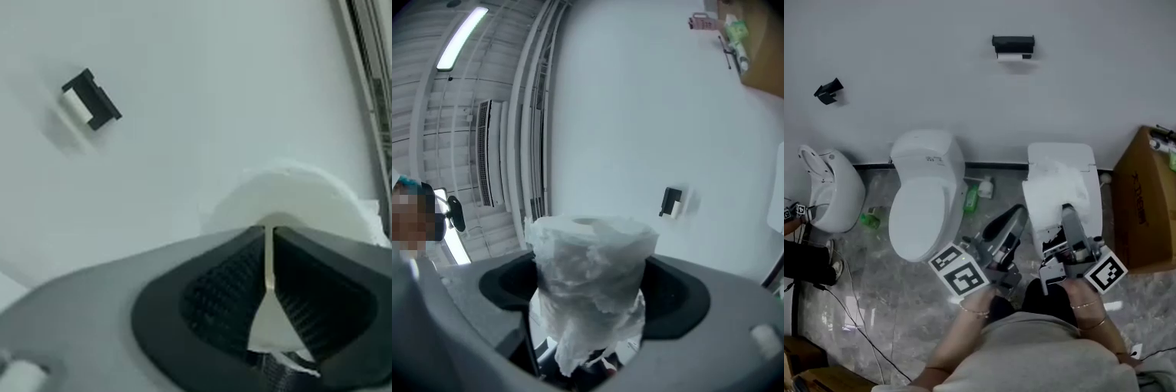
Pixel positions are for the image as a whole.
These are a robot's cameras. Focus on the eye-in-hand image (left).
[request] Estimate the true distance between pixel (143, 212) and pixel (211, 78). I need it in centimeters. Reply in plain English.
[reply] Going straight from pixel (143, 212) to pixel (211, 78) covers 63.8cm.
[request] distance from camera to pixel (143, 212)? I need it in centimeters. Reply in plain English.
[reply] Pixel (143, 212) has a depth from the camera of 104.1cm.
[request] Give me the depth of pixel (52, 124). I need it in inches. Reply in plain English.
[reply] Measured from the camera, pixel (52, 124) is 29.7in away.
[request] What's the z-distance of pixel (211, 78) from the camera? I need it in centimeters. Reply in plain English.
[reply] From where the picture was taken, pixel (211, 78) is about 92.1cm away.
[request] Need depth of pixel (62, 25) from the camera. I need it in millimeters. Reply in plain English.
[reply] Relative to the camera, pixel (62, 25) sits at a depth of 627mm.
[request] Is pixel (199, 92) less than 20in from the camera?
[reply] no
